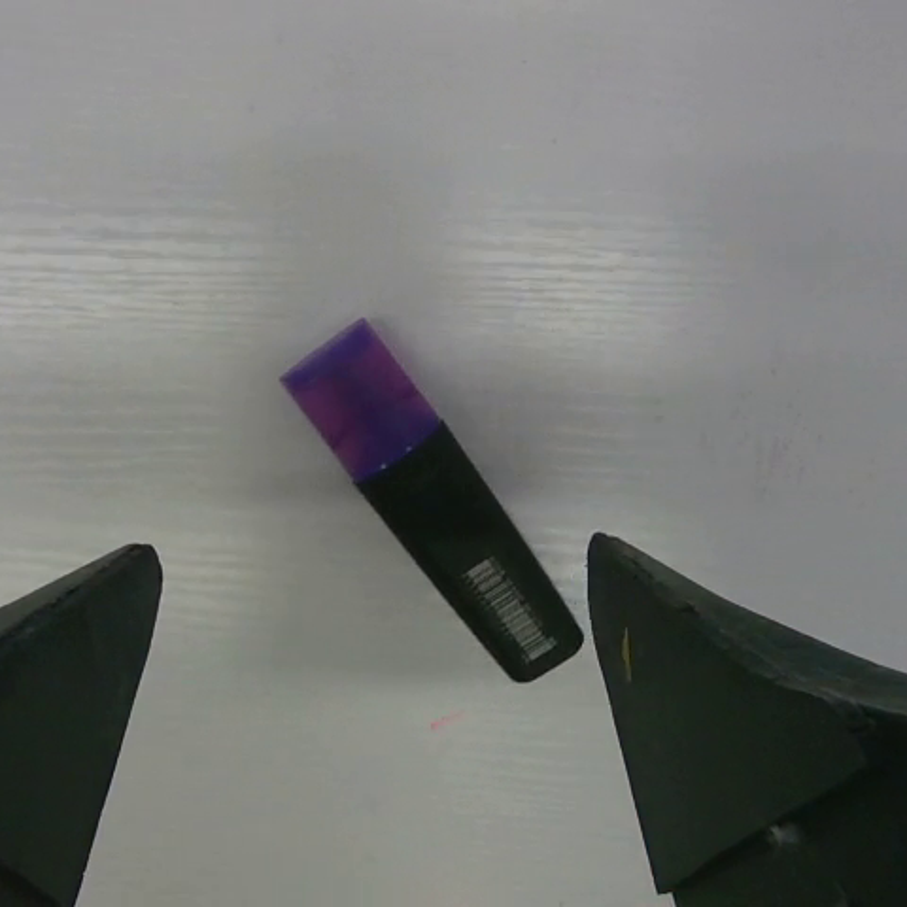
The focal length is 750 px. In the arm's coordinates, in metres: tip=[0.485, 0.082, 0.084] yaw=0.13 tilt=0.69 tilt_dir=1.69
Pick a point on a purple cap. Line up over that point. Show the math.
Purple cap: pixel (348, 386)
Going straight down, the gripper lands at: (375, 506)
Gap right in the picture ≈ -0.006 m
Gap up in the picture ≈ 0.031 m
Picture right, in the arm's axes = (cos(yaw), sin(yaw)) = (cos(0.13), sin(0.13)) = (0.992, 0.130)
Picture up, in the arm's axes = (-sin(yaw), cos(yaw)) = (-0.130, 0.992)
Move = gap right × picture right + gap up × picture up = -0.006 × (0.992, 0.130) + 0.031 × (-0.130, 0.992) = (-0.010, 0.030) m
Target = tip + move = (0.485, 0.082) + (-0.010, 0.030) = (0.475, 0.112) m
Distance to move = √((-0.010)² + 0.030²) = 0.032 m
Lined up already (within 0.02 m)? 0.032 ≥ 0.02, so no
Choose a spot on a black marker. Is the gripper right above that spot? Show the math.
Black marker: pixel (386, 435)
Going straight down, the gripper lands at: (375, 506)
Gap right in the picture ≈ 0.003 m
Gap up in the picture ≈ 0.019 m
Picture right, in the arm's axes = (cos(yaw), sin(yaw)) = (cos(0.13), sin(0.13)) = (0.992, 0.130)
Picture up, in the arm's axes = (-sin(yaw), cos(yaw)) = (-0.130, 0.992)
Move = gap right × picture right + gap up × picture up = 0.003 × (0.992, 0.130) + 0.019 × (-0.130, 0.992) = (0.001, 0.019) m
Target = tip + move = (0.485, 0.082) + (0.001, 0.019) = (0.486, 0.101) m
Distance to move = √(0.001² + 0.019²) = 0.019 m
Lined up (within 0.02 m)? 0.019 < 0.02, so yes
